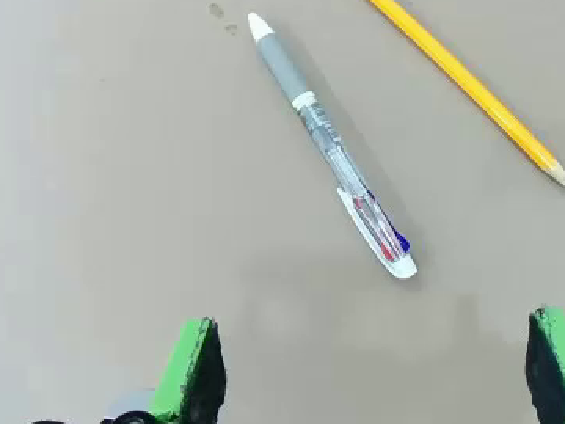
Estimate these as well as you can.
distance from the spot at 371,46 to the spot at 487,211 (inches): 3.6
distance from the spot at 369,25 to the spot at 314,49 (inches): 1.1
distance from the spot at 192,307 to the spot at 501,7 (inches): 7.9
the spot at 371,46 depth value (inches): 9.8
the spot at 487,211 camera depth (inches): 9.1
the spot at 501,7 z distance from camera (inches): 9.2
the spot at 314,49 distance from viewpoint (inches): 10.1
